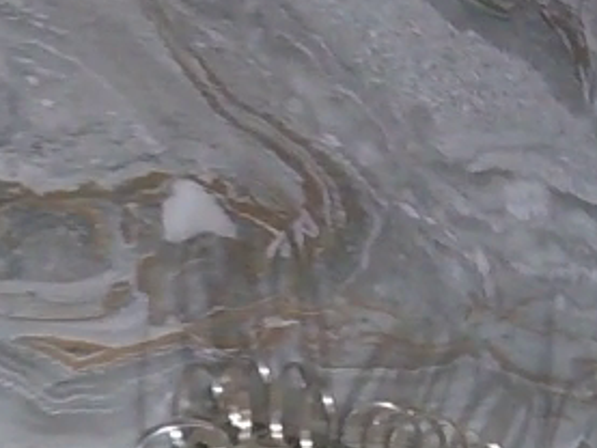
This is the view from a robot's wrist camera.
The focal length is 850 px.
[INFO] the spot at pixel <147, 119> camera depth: 9.1 inches
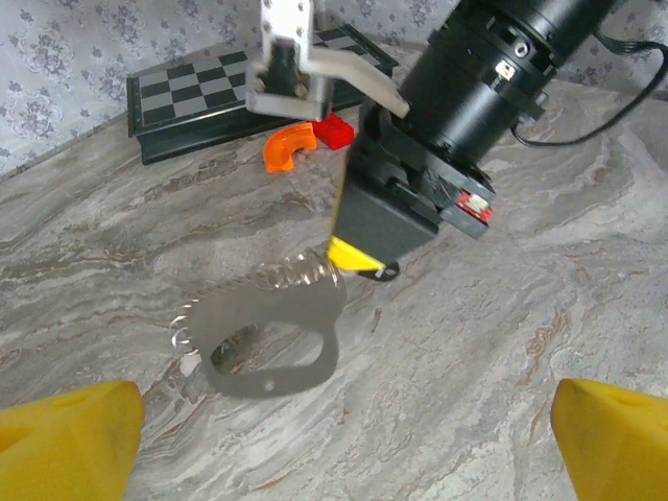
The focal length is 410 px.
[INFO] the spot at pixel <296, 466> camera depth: 10.2 inches
